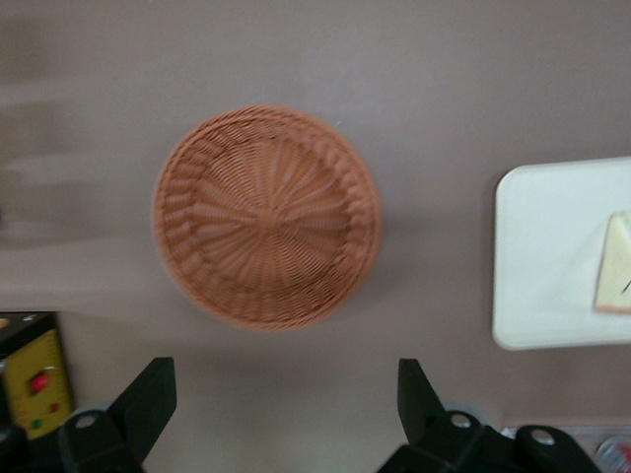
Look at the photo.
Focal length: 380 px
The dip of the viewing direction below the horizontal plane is 77 degrees.
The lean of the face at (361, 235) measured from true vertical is 35 degrees.
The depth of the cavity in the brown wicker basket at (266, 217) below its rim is 0.046 m.
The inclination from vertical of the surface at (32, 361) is 2 degrees.
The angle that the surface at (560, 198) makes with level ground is 0 degrees.
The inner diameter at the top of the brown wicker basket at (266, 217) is 0.274 m.
